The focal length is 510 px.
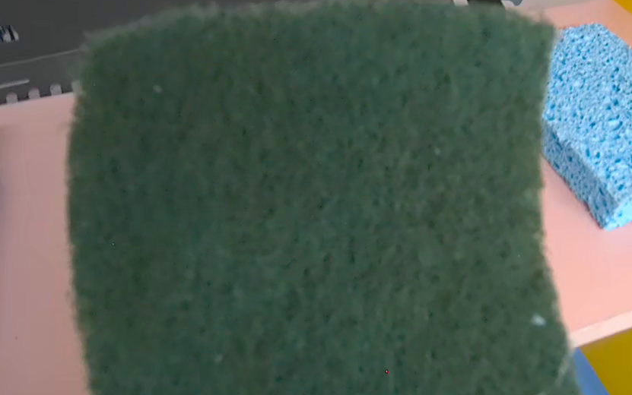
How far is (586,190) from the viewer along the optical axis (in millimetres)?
200

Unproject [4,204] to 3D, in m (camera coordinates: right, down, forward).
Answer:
(-0.125, 0.005, 0.235)

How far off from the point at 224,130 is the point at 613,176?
0.578ft

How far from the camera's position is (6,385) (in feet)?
0.573

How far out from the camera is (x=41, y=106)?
0.280 meters

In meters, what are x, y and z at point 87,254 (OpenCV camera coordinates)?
(-0.031, 0.008, 0.076)

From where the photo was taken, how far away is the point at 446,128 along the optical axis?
0.072 metres

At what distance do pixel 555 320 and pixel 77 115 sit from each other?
0.242ft

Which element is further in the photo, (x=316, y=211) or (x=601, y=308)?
(x=601, y=308)

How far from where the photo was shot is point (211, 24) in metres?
0.078

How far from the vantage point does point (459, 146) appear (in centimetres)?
7.2

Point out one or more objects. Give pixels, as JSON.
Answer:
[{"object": "dark-green sponge", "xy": [329, 295]}]

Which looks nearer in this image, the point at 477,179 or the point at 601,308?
the point at 477,179

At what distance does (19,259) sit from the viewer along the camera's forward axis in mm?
212

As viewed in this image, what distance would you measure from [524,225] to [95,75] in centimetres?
6.4

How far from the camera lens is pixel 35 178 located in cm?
24.4
